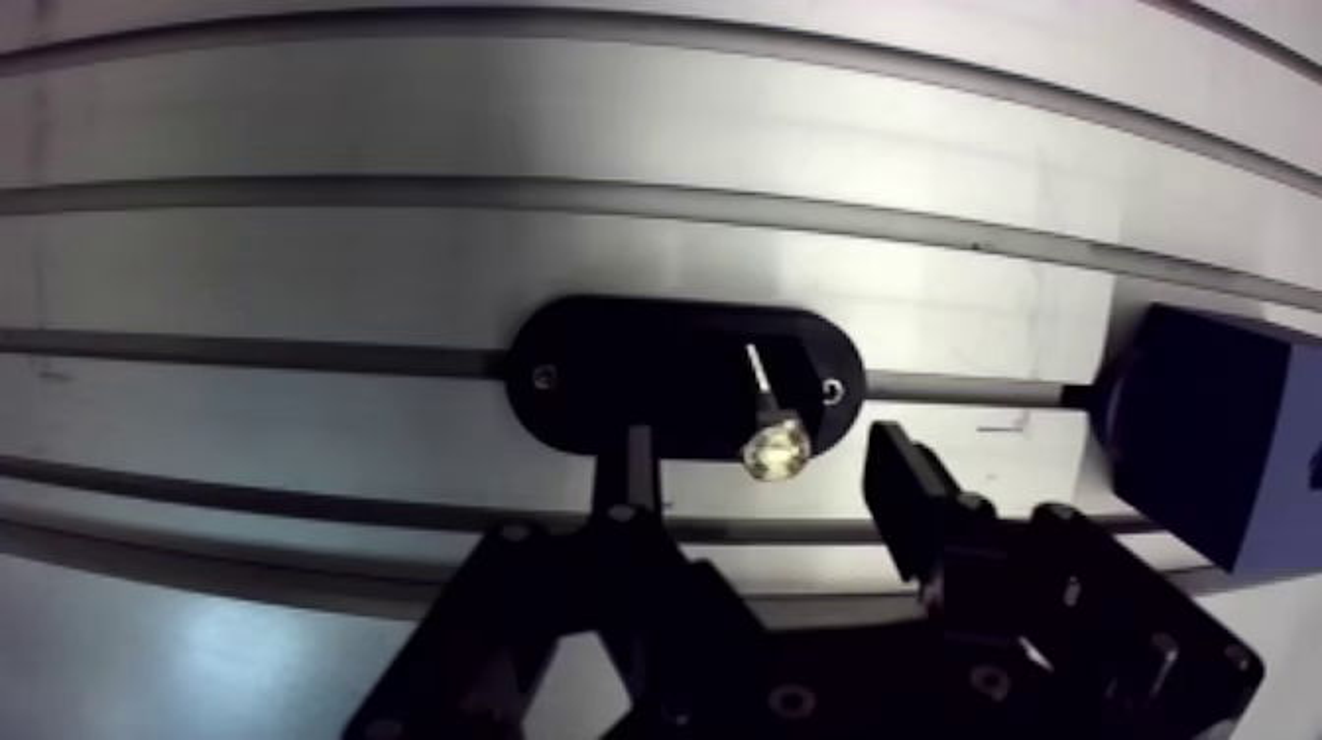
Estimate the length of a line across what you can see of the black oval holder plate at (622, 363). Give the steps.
Real span ≈ 10.4 cm
Edges: (504, 370), (863, 389)
Apparent span = √((863 − 504)² + (389 − 370)²) = 360 px
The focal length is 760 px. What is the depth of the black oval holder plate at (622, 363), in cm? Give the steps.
Distance = focal length × real span ÷ apparent span = 760 × 10.4 ÷ 360 = 22.0 cm
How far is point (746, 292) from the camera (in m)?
0.217
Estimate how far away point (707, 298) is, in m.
0.216
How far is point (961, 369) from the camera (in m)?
0.226
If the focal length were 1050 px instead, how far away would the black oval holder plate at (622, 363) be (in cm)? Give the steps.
Distance = focal length × real span ÷ apparent span = 1050 × 10.4 ÷ 360 = 30.3 cm
